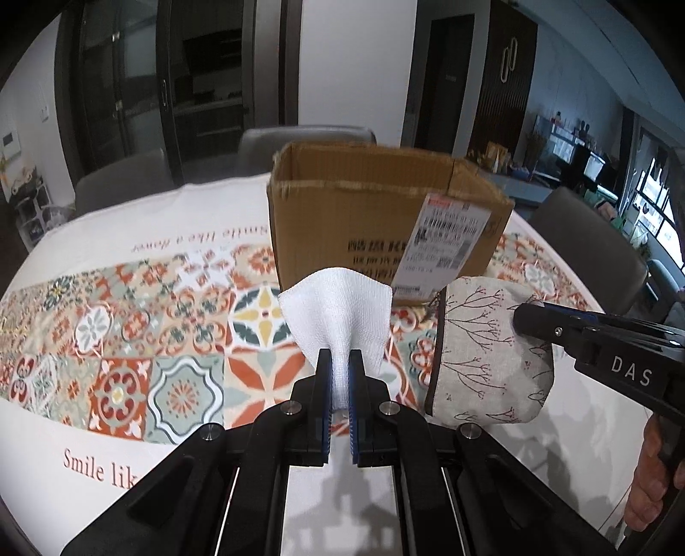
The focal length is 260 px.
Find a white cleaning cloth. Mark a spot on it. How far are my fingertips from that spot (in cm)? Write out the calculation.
Where the fingertips would meet: pixel (338, 359), depth: about 13.1 cm
White cleaning cloth: pixel (338, 309), depth: about 13.7 cm
Ahead = object depth - fingertip depth = 13.7 - 13.1 = 0.6 cm
Right of the fingertips: about 0.0 cm
Down from the fingertips: about -2.5 cm
Distance = sqrt(ahead^2 + right^2 + down^2) = sqrt(0.6^2 + 0.0^2 + (-2.5)^2) = 2.6 cm
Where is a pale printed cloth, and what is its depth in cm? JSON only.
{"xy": [495, 375], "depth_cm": 12.1}
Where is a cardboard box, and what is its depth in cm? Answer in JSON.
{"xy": [346, 205], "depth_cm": 20.5}
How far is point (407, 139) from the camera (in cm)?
311.6
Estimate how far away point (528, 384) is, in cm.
11.2
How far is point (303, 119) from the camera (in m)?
1.15
